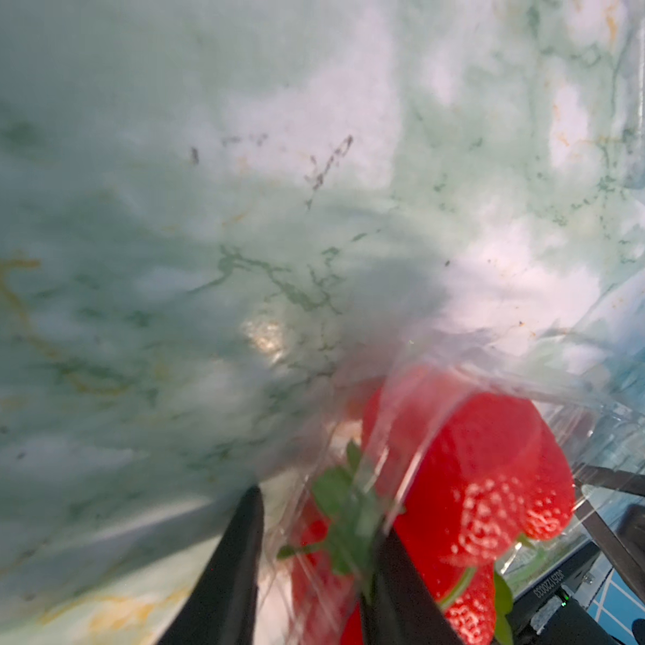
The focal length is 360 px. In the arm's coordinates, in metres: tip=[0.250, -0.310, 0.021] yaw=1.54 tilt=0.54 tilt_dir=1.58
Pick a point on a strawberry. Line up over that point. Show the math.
Strawberry: pixel (552, 495)
Spot straight below the gripper: (302, 508)
Gap right in the image ≈ 0.069 m
Gap up in the image ≈ -0.010 m, ignoring height (the point only appears above the landing spot because of the viewpoint)
Image right, in the arm's axes = (cos(yaw), sin(yaw)) = (cos(1.54), sin(1.54)) = (0.031, 1.000)
Image up, in the arm's axes = (-sin(yaw), cos(yaw)) = (-1.000, 0.031)
Move = gap right × image right + gap up × image up = 0.069 × (0.031, 1.000) + (-0.010) × (-1.000, 0.031) = (0.012, 0.069) m
Target = tip + move = (0.250, -0.310) + (0.012, 0.069) = (0.262, -0.241) m
Length of the move = √(0.012² + 0.069²) = 0.070 m
Lined up to begin with (within 0.02 m)? 0.070 ≥ 0.02, so no
